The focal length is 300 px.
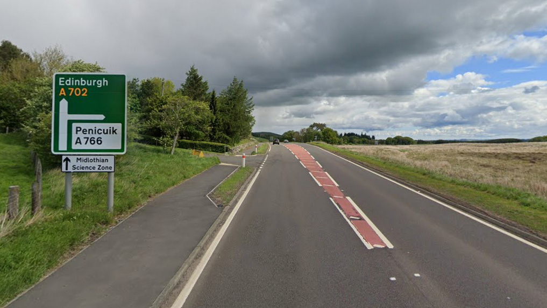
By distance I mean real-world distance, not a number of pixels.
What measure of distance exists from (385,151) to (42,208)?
160 feet

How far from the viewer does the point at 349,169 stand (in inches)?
808

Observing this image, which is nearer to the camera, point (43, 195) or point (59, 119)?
point (59, 119)

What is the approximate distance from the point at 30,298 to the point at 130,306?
129 cm

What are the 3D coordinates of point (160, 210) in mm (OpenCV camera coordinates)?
(-3169, 1577, 8461)

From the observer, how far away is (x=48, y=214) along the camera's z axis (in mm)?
6930

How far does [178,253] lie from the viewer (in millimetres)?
5391

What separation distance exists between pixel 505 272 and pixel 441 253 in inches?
38.7

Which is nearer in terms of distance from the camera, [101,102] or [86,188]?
[101,102]

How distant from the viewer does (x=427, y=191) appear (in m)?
12.3

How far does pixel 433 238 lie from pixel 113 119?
26.8 ft

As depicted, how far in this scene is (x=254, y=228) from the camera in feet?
23.4

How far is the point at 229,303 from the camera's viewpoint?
151 inches

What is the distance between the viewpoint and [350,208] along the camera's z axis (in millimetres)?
9289

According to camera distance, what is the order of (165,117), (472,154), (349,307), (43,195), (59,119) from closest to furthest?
(349,307) < (59,119) < (43,195) < (165,117) < (472,154)

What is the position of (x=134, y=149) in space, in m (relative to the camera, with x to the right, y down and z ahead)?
(-10.24, -0.34, 22.27)

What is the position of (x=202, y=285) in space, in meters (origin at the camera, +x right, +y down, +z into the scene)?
(-1.02, 1.88, 4.34)

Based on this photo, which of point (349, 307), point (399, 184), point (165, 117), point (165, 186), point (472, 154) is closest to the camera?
point (349, 307)

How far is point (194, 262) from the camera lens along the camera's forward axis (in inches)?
203

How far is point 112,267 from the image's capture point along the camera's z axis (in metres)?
4.75

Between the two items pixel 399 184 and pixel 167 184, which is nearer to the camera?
pixel 167 184

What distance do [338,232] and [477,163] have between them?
115 ft

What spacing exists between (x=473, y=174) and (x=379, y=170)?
5410 mm
